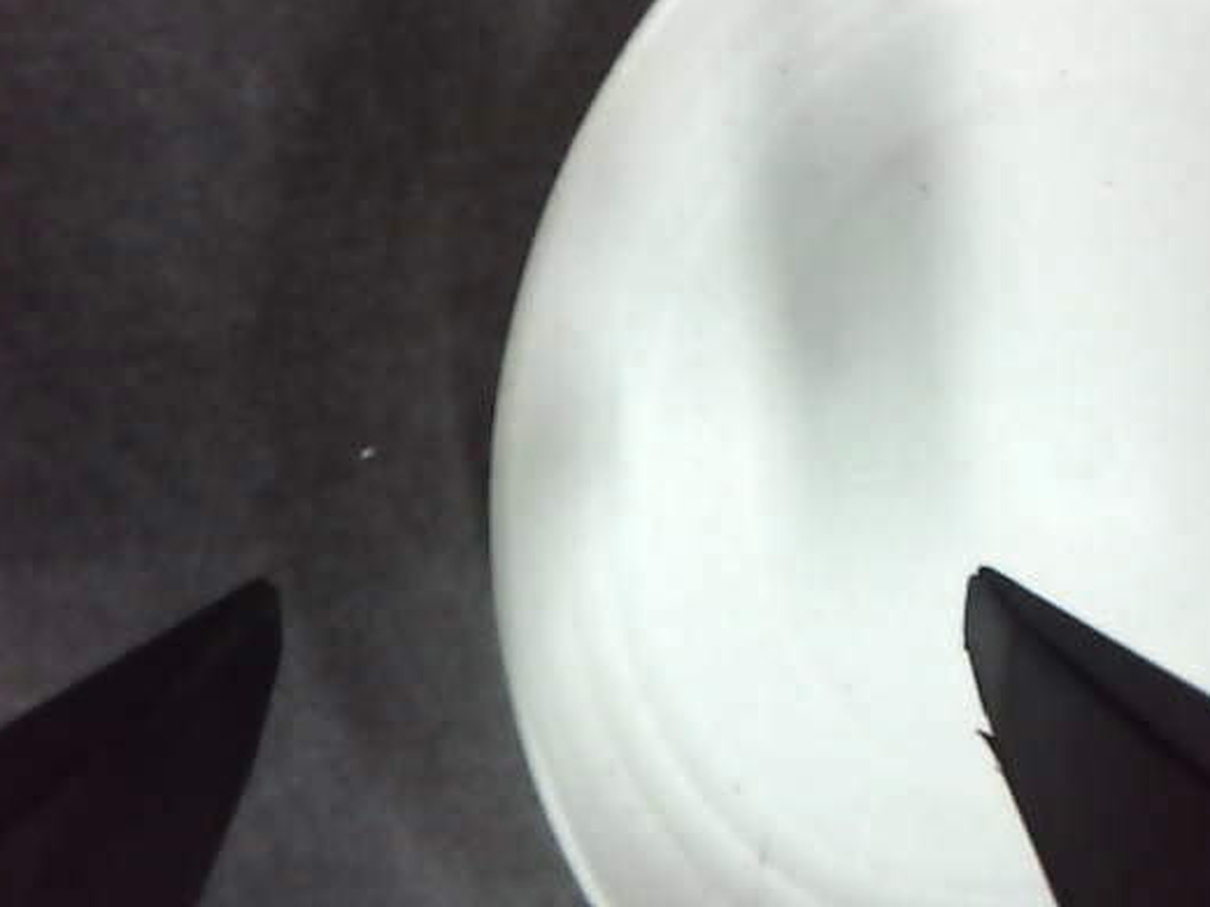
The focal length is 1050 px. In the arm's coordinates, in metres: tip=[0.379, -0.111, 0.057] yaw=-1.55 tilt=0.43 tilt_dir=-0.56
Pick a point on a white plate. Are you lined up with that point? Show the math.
White plate: pixel (943, 256)
Going straight down, the gripper lands at: (602, 573)
Error right in the image: about 0.057 m
Error up in the image: about 0.044 m
Image right, in the arm's axes = (cos(yaw), sin(yaw)) = (cos(-1.55), sin(-1.55)) = (0.021, -1.000)
Image up, in the arm's axes = (-sin(yaw), cos(yaw)) = (1.000, 0.021)
Move = error right * image right + error up * image up = 0.057 * (0.021, -1.000) + 0.044 * (1.000, 0.021) = (0.045, -0.056) m
New position = tip + move = (0.379, -0.111) + (0.045, -0.056) = (0.424, -0.167) m
Length of the move = sqrt(0.045^2 + (-0.056)^2) = 0.072 m
Lined up (within 0.02 m)? 0.072 >= 0.02, so no
